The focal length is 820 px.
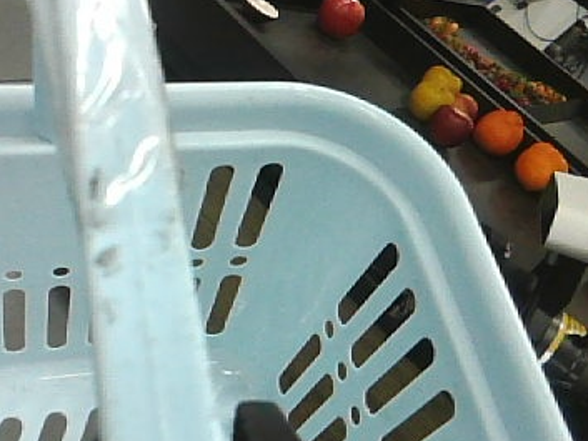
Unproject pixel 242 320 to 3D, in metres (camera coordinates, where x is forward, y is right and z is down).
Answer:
(0.329, -0.021, 0.040)

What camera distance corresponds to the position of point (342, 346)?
0.987 feet

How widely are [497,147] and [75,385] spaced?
1.49 meters

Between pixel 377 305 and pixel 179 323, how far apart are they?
0.20 m

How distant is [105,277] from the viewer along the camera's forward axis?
9.1cm

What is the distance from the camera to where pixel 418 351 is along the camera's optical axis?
26.3cm

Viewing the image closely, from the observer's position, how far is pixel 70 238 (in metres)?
0.28

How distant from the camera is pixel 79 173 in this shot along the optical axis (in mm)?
96

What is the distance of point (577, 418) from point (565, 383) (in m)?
0.02

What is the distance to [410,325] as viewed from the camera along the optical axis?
0.834 feet

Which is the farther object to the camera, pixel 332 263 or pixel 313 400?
pixel 313 400

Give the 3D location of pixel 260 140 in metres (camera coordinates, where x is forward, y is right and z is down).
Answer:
(0.256, -0.010, -0.025)

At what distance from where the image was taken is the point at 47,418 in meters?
0.32

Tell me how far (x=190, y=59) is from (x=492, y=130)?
68.2cm

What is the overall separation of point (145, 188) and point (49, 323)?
243mm

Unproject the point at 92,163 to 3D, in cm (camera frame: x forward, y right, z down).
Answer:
(9.6, -2.4, -0.7)

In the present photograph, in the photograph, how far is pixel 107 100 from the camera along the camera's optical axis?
0.10m

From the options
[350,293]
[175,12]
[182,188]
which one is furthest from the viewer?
[175,12]

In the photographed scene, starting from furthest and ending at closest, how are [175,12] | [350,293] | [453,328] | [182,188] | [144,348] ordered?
[175,12] → [350,293] → [182,188] → [453,328] → [144,348]

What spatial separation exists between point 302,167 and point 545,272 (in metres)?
0.25

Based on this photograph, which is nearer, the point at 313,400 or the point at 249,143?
the point at 249,143

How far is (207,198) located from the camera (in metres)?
0.29

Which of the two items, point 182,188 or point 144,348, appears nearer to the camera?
point 144,348
